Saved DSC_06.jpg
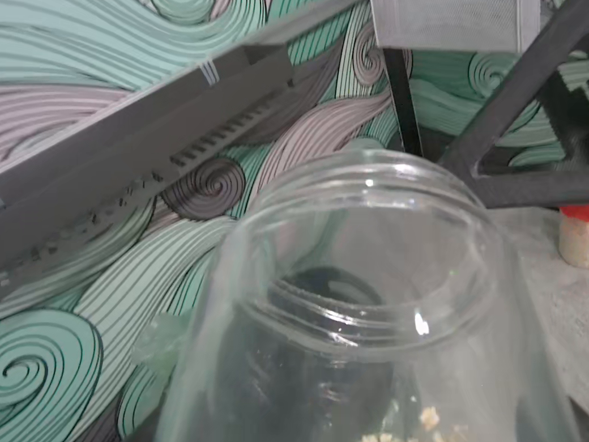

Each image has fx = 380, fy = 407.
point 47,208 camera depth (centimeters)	38.3
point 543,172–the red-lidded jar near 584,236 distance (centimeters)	50.6
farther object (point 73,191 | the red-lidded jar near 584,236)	red-lidded jar near 584,236
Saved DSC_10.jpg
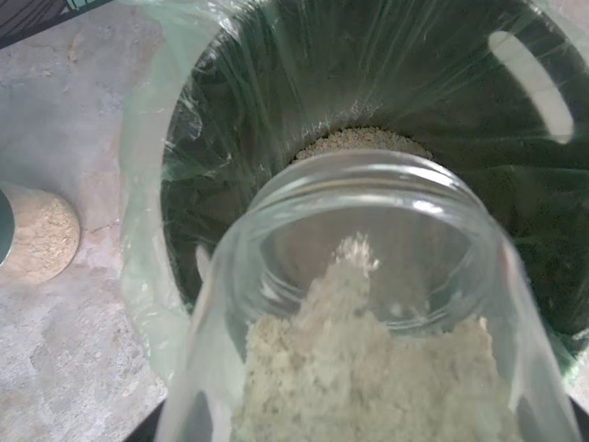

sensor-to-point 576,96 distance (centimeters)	16.0
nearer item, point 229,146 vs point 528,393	point 528,393
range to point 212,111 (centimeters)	19.8
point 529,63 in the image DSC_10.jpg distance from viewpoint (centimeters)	17.4
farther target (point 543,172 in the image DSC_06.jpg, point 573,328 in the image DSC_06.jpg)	point 573,328 in the image DSC_06.jpg
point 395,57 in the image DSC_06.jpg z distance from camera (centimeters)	74.7
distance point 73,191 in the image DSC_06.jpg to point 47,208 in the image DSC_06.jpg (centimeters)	2.4
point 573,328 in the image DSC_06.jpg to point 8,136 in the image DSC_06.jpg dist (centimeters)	71.8
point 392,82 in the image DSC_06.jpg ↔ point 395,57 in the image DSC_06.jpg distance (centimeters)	5.4
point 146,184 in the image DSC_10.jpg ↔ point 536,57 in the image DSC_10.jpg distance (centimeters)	19.8
